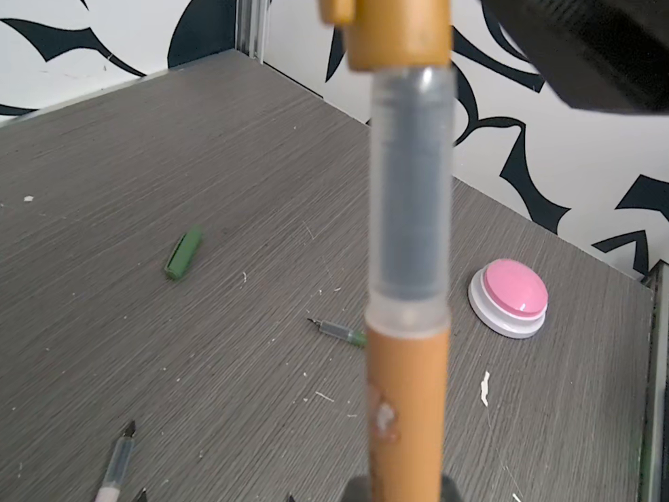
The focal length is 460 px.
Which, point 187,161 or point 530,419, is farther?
point 187,161

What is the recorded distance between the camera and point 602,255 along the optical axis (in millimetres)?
631

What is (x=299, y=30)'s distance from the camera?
2.475 feet

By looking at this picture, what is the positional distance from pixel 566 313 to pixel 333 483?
0.321 m

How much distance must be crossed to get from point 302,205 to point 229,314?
16.6 cm

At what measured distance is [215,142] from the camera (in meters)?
0.588

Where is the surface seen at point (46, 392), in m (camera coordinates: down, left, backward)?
(0.093, 0.198, -0.352)

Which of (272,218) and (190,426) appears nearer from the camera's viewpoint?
(190,426)

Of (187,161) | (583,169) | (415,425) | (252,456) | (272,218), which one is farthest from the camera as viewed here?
(583,169)

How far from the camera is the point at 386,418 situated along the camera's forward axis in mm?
61

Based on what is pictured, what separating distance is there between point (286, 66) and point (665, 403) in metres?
0.715

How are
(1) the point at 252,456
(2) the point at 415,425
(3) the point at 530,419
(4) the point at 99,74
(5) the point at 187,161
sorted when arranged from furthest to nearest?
(4) the point at 99,74, (5) the point at 187,161, (3) the point at 530,419, (1) the point at 252,456, (2) the point at 415,425

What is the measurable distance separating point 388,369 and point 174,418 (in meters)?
0.333

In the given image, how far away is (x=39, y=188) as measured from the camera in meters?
0.484

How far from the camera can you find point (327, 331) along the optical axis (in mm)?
423

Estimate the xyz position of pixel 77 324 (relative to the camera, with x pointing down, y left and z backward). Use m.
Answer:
(0.054, 0.199, -0.392)

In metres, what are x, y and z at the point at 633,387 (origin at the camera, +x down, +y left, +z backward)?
(0.133, -0.311, -0.436)

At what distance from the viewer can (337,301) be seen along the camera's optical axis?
1.481 ft

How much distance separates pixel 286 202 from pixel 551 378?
335 millimetres

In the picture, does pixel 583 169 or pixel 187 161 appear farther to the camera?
pixel 583 169

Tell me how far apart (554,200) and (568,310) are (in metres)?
0.202

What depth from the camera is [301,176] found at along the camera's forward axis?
1.885 ft

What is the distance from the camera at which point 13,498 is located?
307 millimetres
